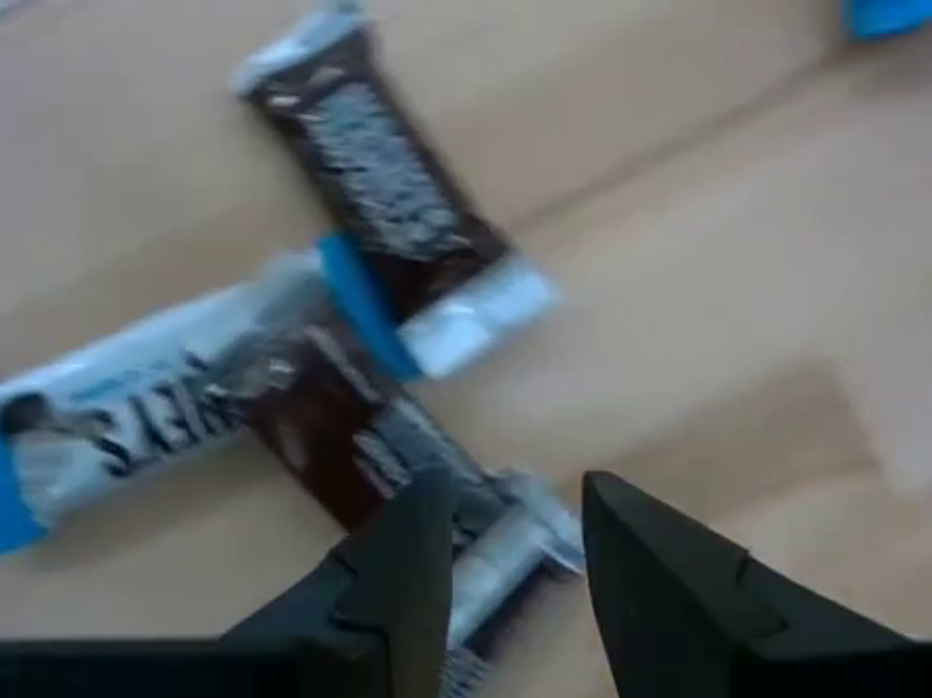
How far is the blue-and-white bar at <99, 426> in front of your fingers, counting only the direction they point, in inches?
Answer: Approximately 0.8 in.
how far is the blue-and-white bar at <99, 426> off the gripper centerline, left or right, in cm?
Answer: I'd say 7.8 cm to the left.
